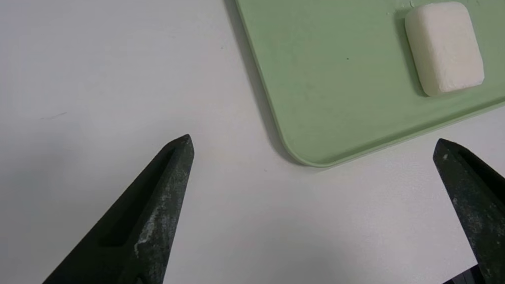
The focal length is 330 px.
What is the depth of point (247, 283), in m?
0.250
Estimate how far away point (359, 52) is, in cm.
29.9
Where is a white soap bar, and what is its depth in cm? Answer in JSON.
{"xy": [441, 36], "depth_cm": 29.6}
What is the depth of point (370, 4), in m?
0.309
